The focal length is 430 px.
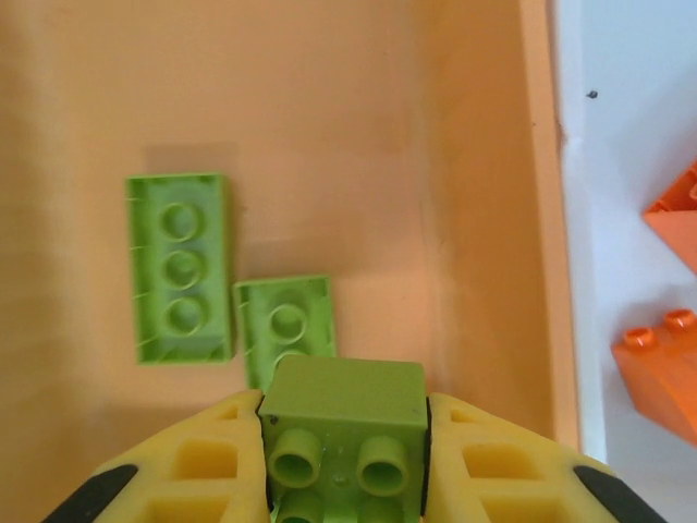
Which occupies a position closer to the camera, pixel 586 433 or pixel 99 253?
pixel 586 433

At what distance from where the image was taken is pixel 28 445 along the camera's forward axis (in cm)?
13.7

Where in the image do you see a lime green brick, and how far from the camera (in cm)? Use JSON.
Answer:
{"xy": [343, 409], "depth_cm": 7.1}

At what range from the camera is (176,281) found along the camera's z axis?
0.144 metres

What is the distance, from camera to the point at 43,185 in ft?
0.478

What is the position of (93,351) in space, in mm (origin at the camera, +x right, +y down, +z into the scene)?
(-94, 34, 153)

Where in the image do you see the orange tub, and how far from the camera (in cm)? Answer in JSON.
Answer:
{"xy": [327, 109], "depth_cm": 15.1}

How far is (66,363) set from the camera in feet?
0.495

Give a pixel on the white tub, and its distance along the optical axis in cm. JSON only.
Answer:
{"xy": [621, 109], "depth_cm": 15.5}

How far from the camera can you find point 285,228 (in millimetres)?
154

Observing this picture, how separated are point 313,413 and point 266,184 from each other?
100 mm

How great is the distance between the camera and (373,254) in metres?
0.155

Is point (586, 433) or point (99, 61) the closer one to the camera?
point (586, 433)

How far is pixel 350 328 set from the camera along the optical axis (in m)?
0.156

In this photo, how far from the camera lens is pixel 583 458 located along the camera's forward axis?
0.065 meters

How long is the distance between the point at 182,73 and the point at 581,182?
133 millimetres

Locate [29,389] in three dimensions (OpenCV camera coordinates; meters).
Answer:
(-0.106, 0.043, 0.139)

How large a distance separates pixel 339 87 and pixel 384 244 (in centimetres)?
5.8

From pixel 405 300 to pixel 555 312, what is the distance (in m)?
0.063

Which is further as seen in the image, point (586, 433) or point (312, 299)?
point (312, 299)
